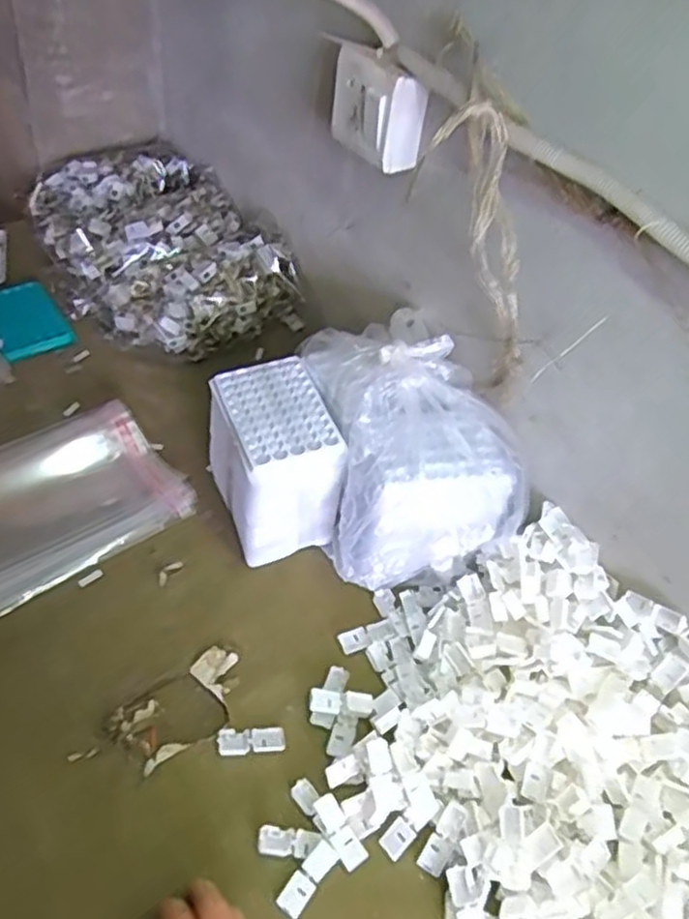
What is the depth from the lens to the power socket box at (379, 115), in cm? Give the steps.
Edge pixels: (380, 49), (380, 171)
Physical span across the view ≈ 11.2 cm
Span in pixels = 171 - 49 = 122 px
Focal length ≈ 720 px
Distance from the camera = focal length * physical span / span in pixels = 720 * 11.2 / 122 = 66.1 cm
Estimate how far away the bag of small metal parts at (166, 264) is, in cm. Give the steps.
Edge pixels: (42, 249), (289, 249)
Physical span across the view ≈ 33.0 cm
Span in pixels = 289 - 42 = 247 px
Distance from the camera = focal length * physical span / span in pixels = 720 * 33.0 / 247 = 96.2 cm
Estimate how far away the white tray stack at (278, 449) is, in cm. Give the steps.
Edge pixels: (279, 359), (279, 561)
Physical span across the view ≈ 19.8 cm
Span in pixels = 561 - 359 = 202 px
Distance from the camera = focal length * physical span / span in pixels = 720 * 19.8 / 202 = 70.6 cm
